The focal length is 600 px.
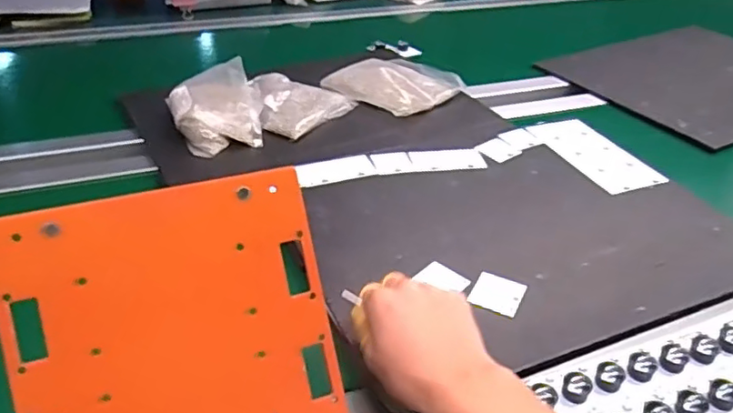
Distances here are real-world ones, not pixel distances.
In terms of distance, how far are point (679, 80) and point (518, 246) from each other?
595 millimetres

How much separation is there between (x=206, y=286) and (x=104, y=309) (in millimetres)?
52

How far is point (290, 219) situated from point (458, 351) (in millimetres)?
138

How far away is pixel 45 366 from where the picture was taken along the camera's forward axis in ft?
0.968

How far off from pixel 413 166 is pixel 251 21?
0.716m

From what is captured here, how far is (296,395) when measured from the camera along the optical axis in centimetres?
33.4

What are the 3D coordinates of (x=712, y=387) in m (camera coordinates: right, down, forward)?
(0.281, 0.147, 0.485)

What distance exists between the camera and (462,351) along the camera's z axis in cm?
37.8

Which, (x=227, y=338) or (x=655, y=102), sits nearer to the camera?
(x=227, y=338)

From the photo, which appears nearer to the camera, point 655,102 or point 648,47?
point 655,102

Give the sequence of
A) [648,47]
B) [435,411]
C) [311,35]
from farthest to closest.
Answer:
[311,35]
[648,47]
[435,411]

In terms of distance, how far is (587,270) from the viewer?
23.43 inches

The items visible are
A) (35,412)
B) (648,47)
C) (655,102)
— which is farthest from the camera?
(648,47)

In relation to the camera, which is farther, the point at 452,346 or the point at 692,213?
the point at 692,213

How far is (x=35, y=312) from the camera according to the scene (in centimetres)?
29.9

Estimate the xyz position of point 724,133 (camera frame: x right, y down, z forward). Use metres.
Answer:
(0.517, -0.106, 0.863)

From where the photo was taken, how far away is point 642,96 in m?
0.961

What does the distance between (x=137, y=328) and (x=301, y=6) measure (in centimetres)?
114.8

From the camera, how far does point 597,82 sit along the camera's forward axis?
1.007m

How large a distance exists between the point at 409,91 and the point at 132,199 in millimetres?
631

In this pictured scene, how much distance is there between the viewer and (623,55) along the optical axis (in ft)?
3.576

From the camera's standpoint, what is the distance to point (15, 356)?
0.290m

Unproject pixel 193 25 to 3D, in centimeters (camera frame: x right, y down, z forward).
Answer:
(-35.5, -37.0, 122.5)
